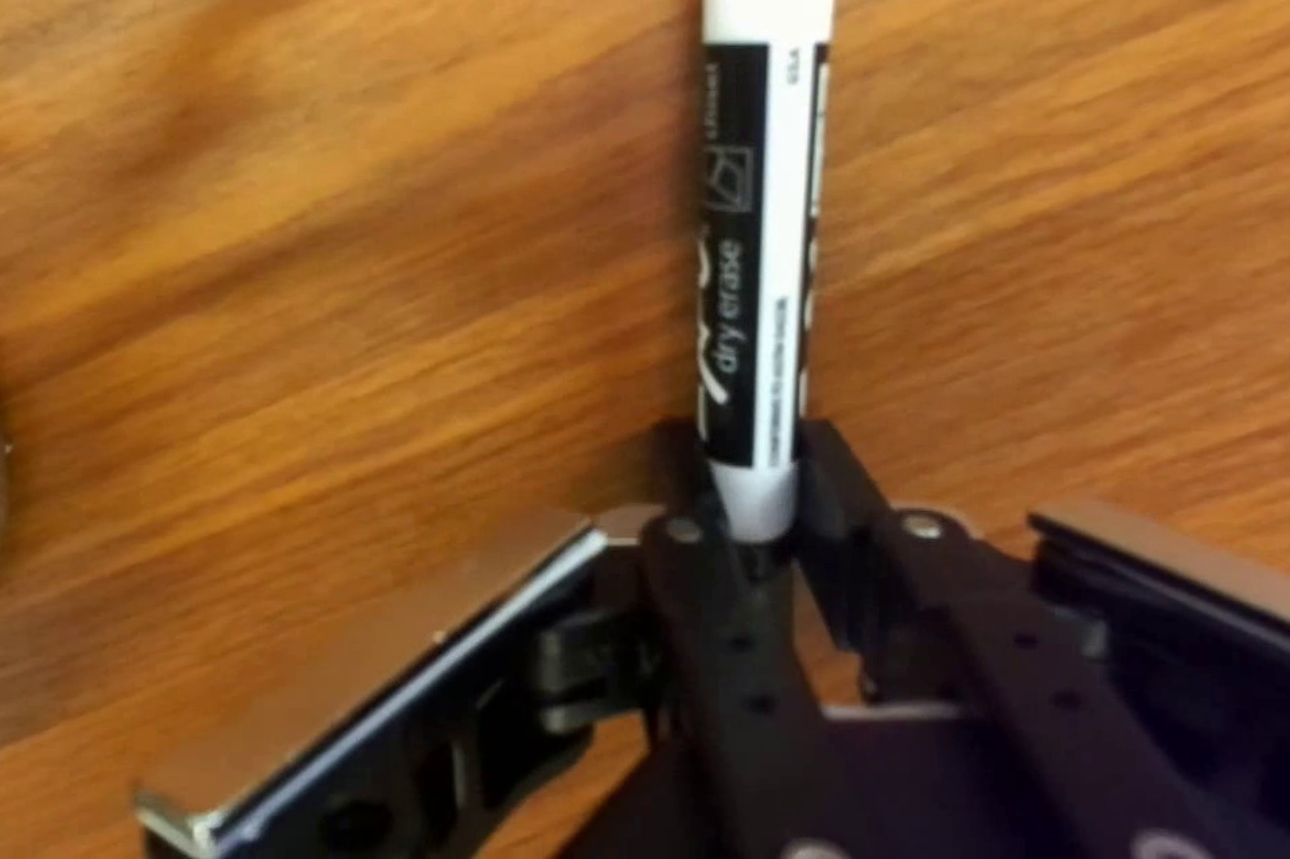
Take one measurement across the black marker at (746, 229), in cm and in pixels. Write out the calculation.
Physical size ≈ 1.6 cm
Edge pixels: (699, 229), (815, 231)
Apparent size = √((815 − 699)² + (231 − 229)²) = 116 px
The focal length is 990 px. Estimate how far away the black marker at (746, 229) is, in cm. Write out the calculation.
Depth = focal length × physical size / apparent size = 990 × 1.6 / 116 = 13.7 cm
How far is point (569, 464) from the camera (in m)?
0.172
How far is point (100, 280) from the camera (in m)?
0.160
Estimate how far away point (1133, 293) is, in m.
0.165
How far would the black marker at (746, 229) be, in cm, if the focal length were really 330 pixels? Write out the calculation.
Depth = focal length × physical size / apparent size = 330 × 1.6 / 116 = 4.6 cm
